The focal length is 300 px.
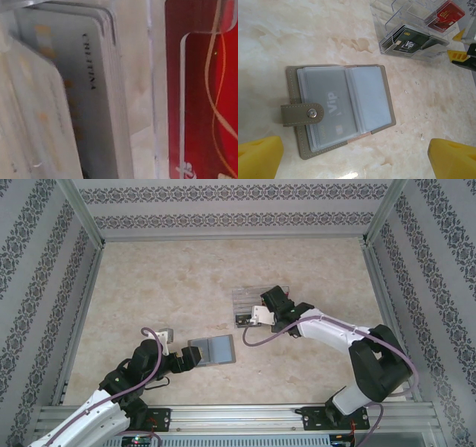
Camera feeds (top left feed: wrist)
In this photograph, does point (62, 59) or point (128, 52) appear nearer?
point (62, 59)

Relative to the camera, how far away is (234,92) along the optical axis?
0.336 feet

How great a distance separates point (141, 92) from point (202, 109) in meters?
0.070

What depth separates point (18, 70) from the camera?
0.122 metres

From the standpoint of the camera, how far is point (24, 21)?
0.333 feet

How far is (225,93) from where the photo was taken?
10.5 cm

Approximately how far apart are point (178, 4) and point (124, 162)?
0.056 m

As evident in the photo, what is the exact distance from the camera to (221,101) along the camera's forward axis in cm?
10.7

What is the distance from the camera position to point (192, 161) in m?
0.129

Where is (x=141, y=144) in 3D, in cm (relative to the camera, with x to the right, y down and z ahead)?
(1.4, 3.6, 19.7)

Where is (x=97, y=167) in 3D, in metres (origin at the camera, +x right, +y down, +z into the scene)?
(-0.008, 0.029, 0.113)

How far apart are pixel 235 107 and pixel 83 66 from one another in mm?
54

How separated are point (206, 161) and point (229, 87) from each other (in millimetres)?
37

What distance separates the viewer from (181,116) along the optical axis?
120mm

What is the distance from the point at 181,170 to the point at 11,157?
0.079m

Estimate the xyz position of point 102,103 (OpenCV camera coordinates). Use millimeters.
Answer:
(-5, 4, 93)

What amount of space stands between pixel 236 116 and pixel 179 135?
0.087ft

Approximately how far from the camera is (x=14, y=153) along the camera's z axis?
0.139 metres

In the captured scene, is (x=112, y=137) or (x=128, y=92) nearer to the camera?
(x=112, y=137)

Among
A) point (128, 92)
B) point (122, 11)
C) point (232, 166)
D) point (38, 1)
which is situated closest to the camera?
point (38, 1)

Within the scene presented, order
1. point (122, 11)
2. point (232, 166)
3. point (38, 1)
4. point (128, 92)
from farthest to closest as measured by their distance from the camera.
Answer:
point (128, 92), point (122, 11), point (232, 166), point (38, 1)

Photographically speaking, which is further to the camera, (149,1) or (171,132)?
(149,1)

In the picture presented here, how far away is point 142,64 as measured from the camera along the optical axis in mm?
174
